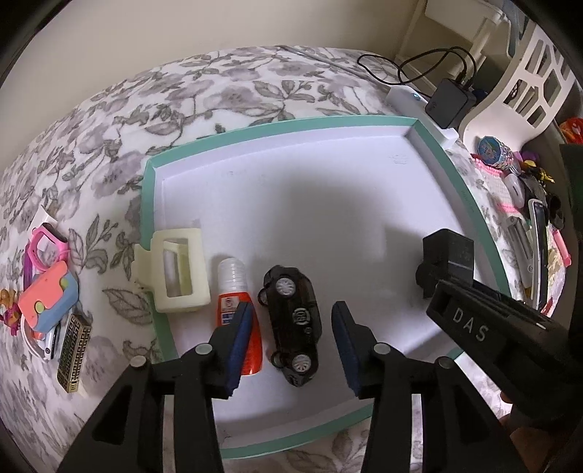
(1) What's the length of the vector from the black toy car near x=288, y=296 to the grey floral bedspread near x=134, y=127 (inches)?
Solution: 10.8 in
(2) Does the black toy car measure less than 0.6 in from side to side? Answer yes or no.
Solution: no
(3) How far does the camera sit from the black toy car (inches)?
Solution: 4.7 in
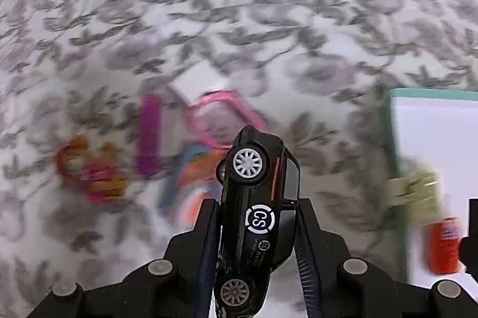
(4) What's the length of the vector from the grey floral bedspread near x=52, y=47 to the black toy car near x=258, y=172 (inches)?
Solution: 15.2 in
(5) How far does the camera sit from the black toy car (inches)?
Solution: 4.0 in
